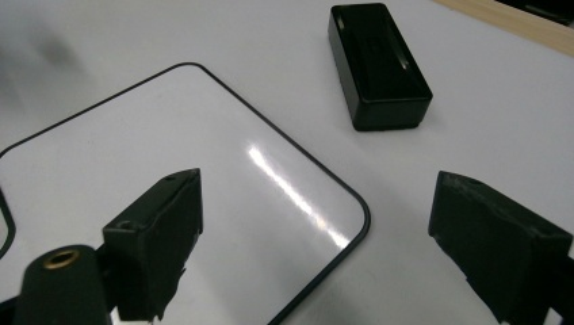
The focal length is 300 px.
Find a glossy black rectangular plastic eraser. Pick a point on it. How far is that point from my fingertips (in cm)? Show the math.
Where the fingertips would meet: at (309, 179), depth ~ 11.2 cm
Glossy black rectangular plastic eraser: at (385, 87), depth ~ 19.4 cm
Ahead = object depth - fingertip depth = 19.4 - 11.2 = 8.2 cm
Right of the fingertips ~ 5.6 cm
Down from the fingertips ~ -5.6 cm
Straight-line distance = sqrt(ahead**2 + right**2 + down**2) = sqrt(8.2**2 + 5.6**2 + (-5.6)**2) = 11.4 cm
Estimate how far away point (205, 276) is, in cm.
15.1
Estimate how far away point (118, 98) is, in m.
0.23
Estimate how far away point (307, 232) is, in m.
0.16
